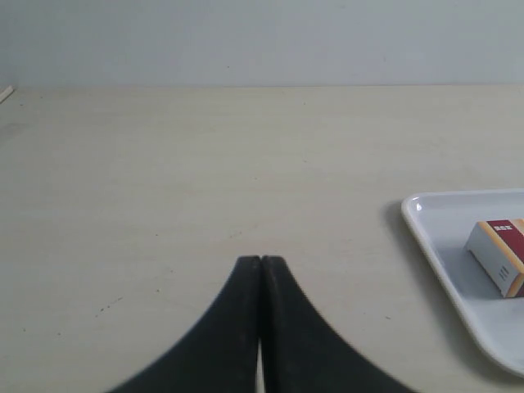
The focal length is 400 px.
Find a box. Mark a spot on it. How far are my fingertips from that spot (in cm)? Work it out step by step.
Where the fingertips would meet: at (266, 285), depth ≈ 12.0 cm
Box: at (501, 253), depth ≈ 31.5 cm
Ahead = object depth − fingertip depth = 31.5 − 12.0 = 19.5 cm
Right of the fingertips ≈ 18.5 cm
Down from the fingertips ≈ 2.6 cm
Distance = √(ahead² + right² + down²) = √(19.5² + 18.5² + 2.6²) = 27.0 cm
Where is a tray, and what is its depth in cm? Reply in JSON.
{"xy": [434, 246], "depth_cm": 36.8}
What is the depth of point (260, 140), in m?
0.525
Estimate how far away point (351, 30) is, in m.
0.626
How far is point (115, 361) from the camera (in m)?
0.277
